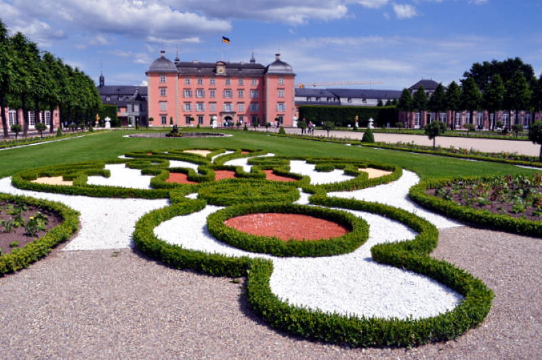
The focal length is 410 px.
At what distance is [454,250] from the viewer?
619cm

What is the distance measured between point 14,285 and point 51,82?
125ft

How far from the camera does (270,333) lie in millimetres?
3865

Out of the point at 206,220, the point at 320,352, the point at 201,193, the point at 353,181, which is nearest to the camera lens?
the point at 320,352

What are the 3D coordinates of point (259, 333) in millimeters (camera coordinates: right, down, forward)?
(-105, 1444, 3857)

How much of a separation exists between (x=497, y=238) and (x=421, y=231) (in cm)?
127

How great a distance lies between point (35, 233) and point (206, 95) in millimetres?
68179

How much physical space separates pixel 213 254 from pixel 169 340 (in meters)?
1.68

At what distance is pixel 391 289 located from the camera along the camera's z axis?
475 cm

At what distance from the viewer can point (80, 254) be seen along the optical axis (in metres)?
5.90

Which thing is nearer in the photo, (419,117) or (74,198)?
(74,198)

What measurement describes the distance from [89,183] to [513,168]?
46.7 feet

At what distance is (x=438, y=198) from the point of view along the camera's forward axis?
8.89 m

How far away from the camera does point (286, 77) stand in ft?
235

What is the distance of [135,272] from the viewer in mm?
5250

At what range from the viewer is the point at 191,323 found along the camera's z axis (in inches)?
157

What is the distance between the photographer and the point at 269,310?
4.02 meters

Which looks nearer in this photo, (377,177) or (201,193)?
(201,193)

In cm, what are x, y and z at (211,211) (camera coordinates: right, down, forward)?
(-119, 63, 828)

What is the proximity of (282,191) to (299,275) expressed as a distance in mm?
4581

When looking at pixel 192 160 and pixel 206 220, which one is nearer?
pixel 206 220

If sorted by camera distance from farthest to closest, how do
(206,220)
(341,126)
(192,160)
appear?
(341,126) → (192,160) → (206,220)

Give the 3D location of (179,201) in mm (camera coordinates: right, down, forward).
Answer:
(-1921, 464, 8680)
